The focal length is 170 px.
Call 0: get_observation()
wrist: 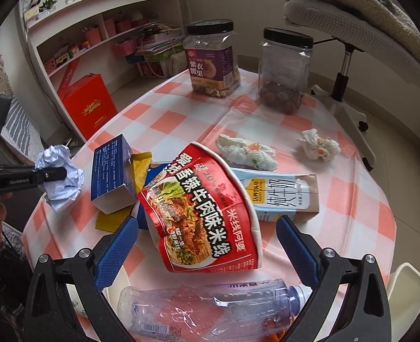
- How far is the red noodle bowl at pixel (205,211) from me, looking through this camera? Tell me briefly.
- It's roughly 13.3cm from the lens.
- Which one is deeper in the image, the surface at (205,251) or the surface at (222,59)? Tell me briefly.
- The surface at (222,59) is further away.
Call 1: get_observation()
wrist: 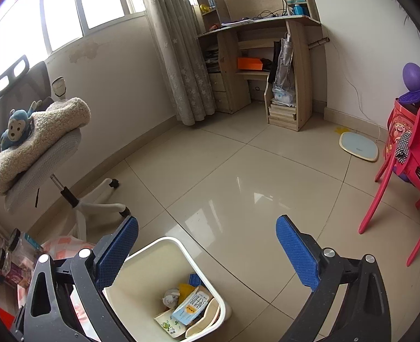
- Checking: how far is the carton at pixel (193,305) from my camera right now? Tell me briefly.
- Around 33.4cm.
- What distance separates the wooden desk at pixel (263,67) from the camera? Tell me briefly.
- Depth: 104.7cm.
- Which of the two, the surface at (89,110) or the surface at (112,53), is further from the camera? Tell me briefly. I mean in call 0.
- the surface at (112,53)
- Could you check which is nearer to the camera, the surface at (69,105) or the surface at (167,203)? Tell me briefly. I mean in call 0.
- the surface at (167,203)
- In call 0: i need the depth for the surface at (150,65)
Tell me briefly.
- I'd say 104.3cm.
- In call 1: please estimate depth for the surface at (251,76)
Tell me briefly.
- 121.4cm.
